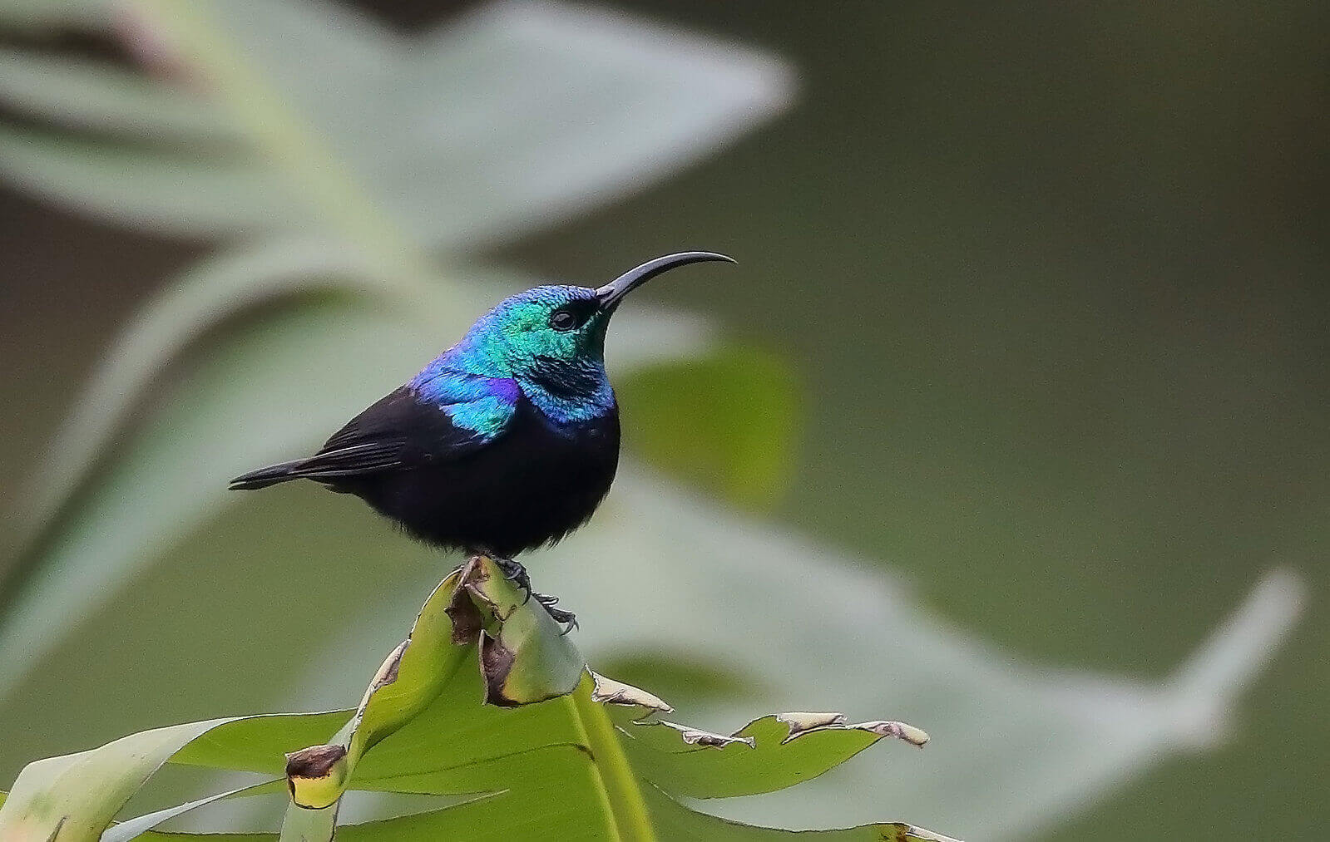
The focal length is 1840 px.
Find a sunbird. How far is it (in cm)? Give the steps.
Location: (494, 430)
Edge pixels: (230, 486), (729, 259)
Apparent size = √((729 − 230)² + (486 − 259)²) = 548 px
Actual size ≈ 11.5 cm
Depth = focal length × actual size / apparent size = 1840 × 11.5 / 548 = 38.6 cm
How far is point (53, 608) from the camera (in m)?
0.507
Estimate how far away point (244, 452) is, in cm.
53.7
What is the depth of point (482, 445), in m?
0.379
